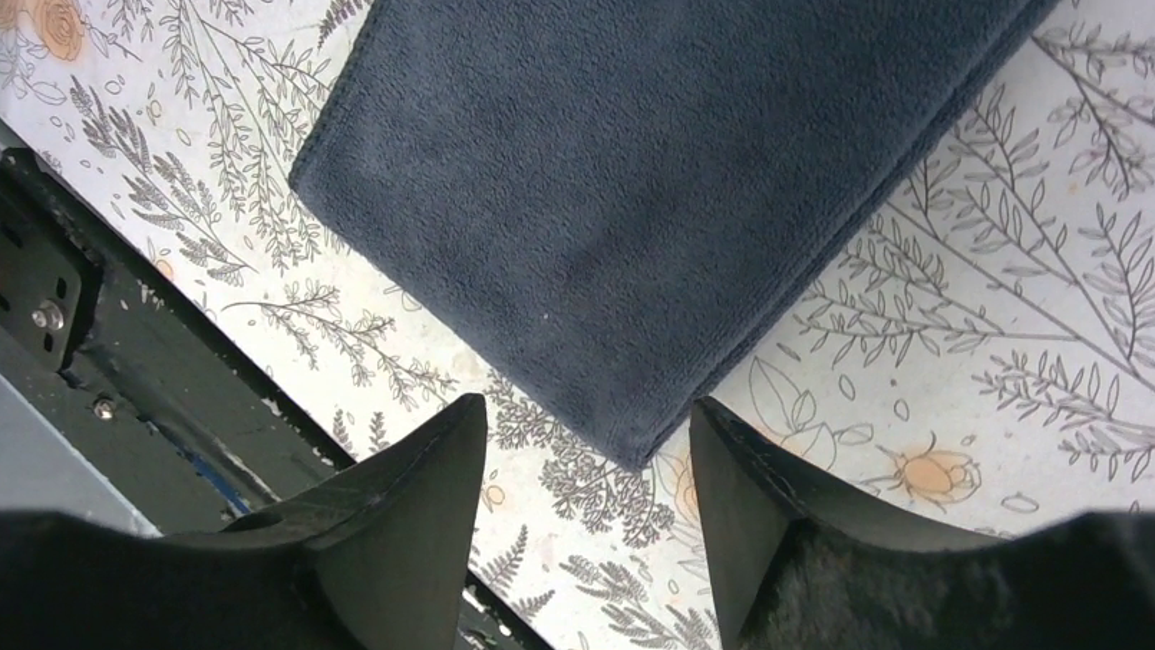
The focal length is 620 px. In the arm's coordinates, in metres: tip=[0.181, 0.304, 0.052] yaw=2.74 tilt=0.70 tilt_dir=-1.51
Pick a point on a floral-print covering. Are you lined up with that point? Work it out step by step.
Floral-print covering: at (970, 370)
Going straight down, the gripper lands at: (640, 354)
Offset right in the image: about 0.089 m
Offset up in the image: about 0.003 m
Image right, in the arm's axes = (cos(yaw), sin(yaw)) = (cos(2.74), sin(2.74)) = (-0.920, 0.391)
Image up, in the arm's axes = (-sin(yaw), cos(yaw)) = (-0.391, -0.920)
Move = offset right * image right + offset up * image up = 0.089 * (-0.920, 0.391) + 0.003 * (-0.391, -0.920) = (-0.083, 0.032) m
Goal = tip + move = (0.181, 0.304) + (-0.083, 0.032) = (0.098, 0.336) m
Distance to move = sqrt((-0.083)^2 + 0.032^2) = 0.089 m
Lined up (within 0.02 m)? 0.089 >= 0.02, so no
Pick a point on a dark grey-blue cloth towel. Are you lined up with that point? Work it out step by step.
Dark grey-blue cloth towel: at (603, 154)
Going straight down, the gripper lands at: (640, 354)
Offset right in the image: about -0.011 m
Offset up in the image: about 0.058 m
Image right, in the arm's axes = (cos(yaw), sin(yaw)) = (cos(2.74), sin(2.74)) = (-0.920, 0.391)
Image up, in the arm's axes = (-sin(yaw), cos(yaw)) = (-0.391, -0.920)
Move = offset right * image right + offset up * image up = -0.011 * (-0.920, 0.391) + 0.058 * (-0.391, -0.920) = (-0.013, -0.058) m
Goal = tip + move = (0.181, 0.304) + (-0.013, -0.058) = (0.168, 0.246) m
Distance to move = sqrt((-0.013)^2 + (-0.058)^2) = 0.059 m
Lined up (within 0.02 m)? 0.059 >= 0.02, so no
